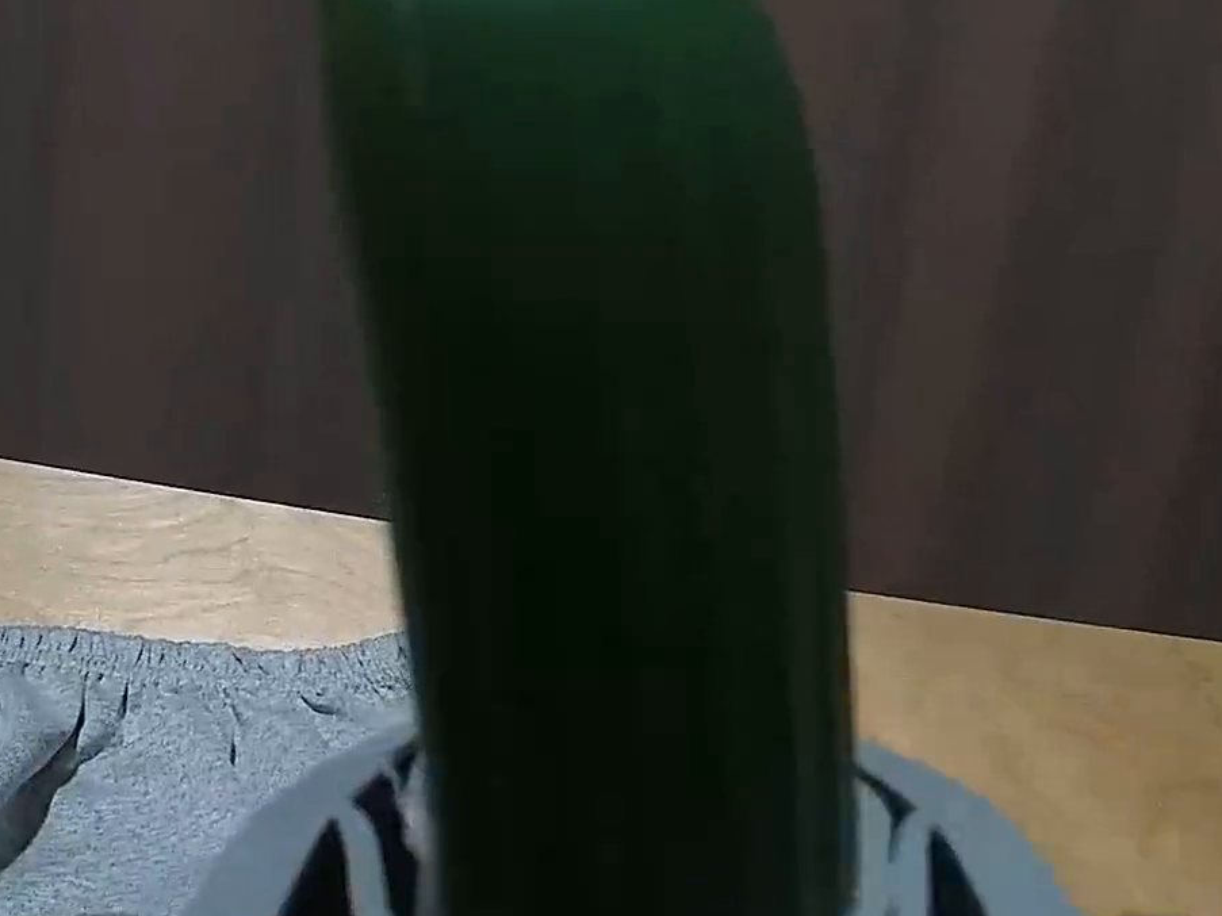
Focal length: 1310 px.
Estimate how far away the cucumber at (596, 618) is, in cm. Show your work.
Physical size ~ 2.7 cm
Opposite edges: (409, 644), (843, 584)
Size in the image = sqrt((843 - 409)**2 + (644 - 584)**2) = 438 px
Depth = focal length * physical size / size in the image = 1310 * 2.7 / 438 = 8.1 cm
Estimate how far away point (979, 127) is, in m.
1.086
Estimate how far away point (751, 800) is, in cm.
8.1
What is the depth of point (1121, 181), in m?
1.094
